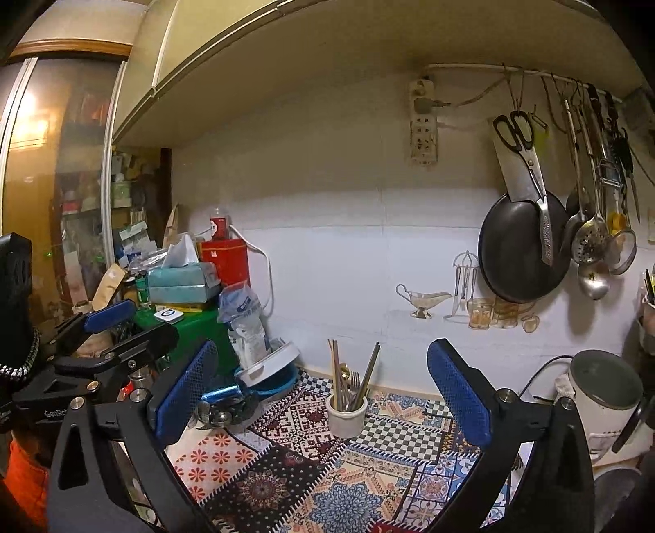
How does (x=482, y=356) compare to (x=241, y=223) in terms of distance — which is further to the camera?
(x=241, y=223)

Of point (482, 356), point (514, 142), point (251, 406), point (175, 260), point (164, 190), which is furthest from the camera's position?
point (164, 190)

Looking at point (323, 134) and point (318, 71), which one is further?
point (323, 134)

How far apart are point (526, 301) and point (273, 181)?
69.9 centimetres

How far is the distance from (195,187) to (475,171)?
90.4 cm

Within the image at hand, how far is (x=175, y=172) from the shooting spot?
0.892m

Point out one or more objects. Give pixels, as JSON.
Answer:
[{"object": "white kettle", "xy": [602, 394]}]

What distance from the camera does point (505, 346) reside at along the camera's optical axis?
0.465 metres

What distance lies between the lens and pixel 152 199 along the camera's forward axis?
896 millimetres

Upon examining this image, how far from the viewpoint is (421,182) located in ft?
1.621

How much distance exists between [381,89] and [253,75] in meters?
0.302

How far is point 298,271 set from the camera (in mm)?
692

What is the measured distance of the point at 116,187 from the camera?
0.727 m

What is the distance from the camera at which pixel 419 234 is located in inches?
20.59

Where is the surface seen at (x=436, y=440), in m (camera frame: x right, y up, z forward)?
(0.266, -0.392, 0.441)

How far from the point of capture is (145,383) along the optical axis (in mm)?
419

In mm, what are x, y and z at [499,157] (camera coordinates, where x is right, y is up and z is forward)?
(334, 211, 351)

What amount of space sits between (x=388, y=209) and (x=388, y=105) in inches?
9.94
